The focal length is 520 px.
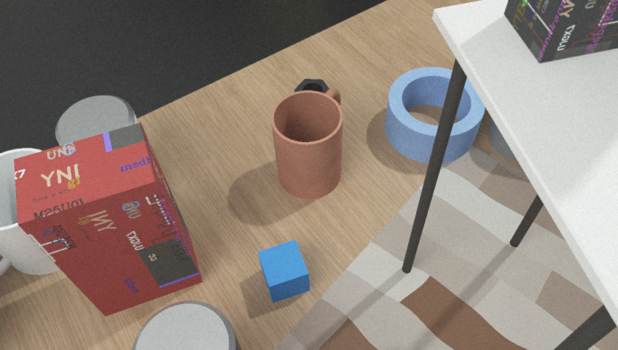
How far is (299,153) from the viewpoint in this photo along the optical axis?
1.655 ft

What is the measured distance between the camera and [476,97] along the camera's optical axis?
22.94 inches

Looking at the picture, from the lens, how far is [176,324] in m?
0.378

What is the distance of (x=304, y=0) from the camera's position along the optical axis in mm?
2290

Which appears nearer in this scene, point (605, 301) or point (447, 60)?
point (605, 301)

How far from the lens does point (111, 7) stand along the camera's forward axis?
2.303 meters

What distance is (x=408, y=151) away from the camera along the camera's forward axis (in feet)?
1.931

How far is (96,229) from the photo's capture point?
1.287ft

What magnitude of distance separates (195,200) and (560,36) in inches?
16.42

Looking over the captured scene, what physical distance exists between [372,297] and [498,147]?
0.231 metres

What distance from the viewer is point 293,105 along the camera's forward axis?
1.778ft

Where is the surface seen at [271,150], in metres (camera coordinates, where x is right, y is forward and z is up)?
(-0.044, 0.610, 0.028)

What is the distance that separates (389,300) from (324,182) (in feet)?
0.447

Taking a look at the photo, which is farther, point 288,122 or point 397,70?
point 397,70

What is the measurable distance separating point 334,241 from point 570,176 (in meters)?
0.336

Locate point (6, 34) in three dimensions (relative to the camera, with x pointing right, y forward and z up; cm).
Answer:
(-127.7, 221.7, 59.3)

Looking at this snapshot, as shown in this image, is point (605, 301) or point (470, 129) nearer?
point (605, 301)

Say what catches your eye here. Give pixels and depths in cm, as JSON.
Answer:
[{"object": "box", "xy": [107, 219], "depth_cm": 38.8}, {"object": "mug", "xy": [311, 159], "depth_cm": 51.1}, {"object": "cube", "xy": [284, 270], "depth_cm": 47.9}]
